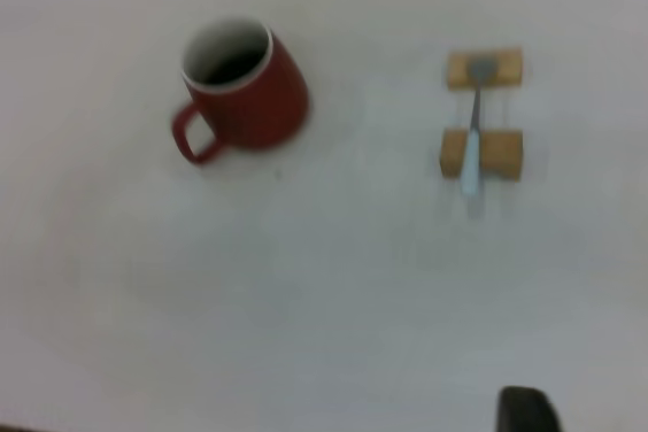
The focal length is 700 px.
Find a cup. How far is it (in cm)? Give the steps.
Position in the image: (246, 85)
Edge pixels: (218, 22), (248, 149)
Apparent size = sqrt((248 - 218)**2 + (149 - 22)**2) = 130 px
True size ~ 10.4 cm
Depth = focal length * true size / apparent size = 700 * 10.4 / 130 = 56.0 cm
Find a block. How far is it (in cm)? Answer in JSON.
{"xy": [501, 146], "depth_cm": 53.5}
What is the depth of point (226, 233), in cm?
58.3
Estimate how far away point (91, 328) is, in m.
0.569
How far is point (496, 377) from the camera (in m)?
0.482
